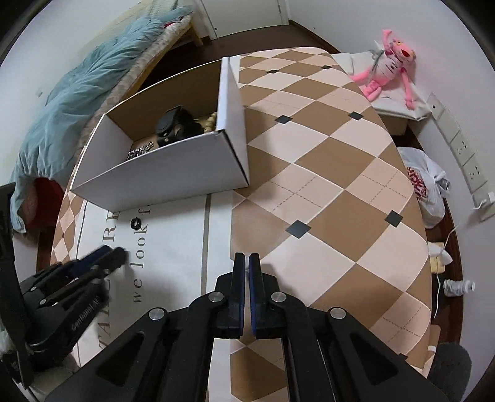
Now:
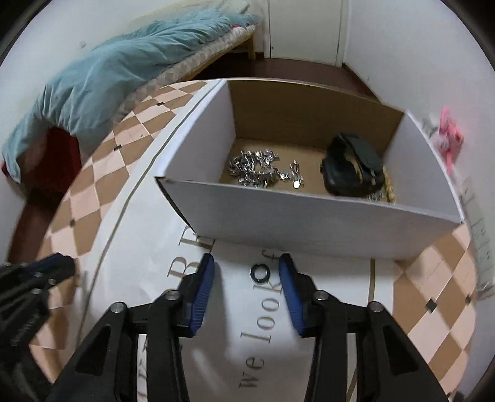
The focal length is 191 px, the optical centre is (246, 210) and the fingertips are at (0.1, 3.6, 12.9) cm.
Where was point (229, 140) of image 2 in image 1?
[124, 146]
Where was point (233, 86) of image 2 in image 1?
[109, 115]
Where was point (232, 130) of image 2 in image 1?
[125, 139]
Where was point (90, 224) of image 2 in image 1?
[71, 231]
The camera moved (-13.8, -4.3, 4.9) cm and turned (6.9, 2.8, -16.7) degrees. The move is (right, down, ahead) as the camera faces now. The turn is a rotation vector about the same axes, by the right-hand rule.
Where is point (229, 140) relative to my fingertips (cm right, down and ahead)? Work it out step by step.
Match in image 1: (124, 146)
Lens distortion: too large to triangulate
Depth by eye ≈ 17.2 cm
Right of the camera ≈ -1.6 cm
Down from the camera ≈ -6.6 cm
Offset = (right, down, depth) - fingertips = (-1.6, -6.6, 17.2) - (0.1, 3.6, 12.9) = (-1.7, -10.2, 4.3) cm
Between the fingers? no
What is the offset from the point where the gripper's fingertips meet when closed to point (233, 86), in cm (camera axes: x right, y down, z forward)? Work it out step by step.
Match in image 1: (109, 115)
Lens distortion: too large to triangulate
Depth by eye ≈ 14.3 cm
Right of the camera ≈ -1.1 cm
Down from the camera ≈ -10.9 cm
Offset = (right, down, depth) - fingertips = (-1.1, -10.9, 14.3) - (0.1, 3.6, 12.9) = (-1.2, -14.5, 1.4) cm
Between the fingers? no
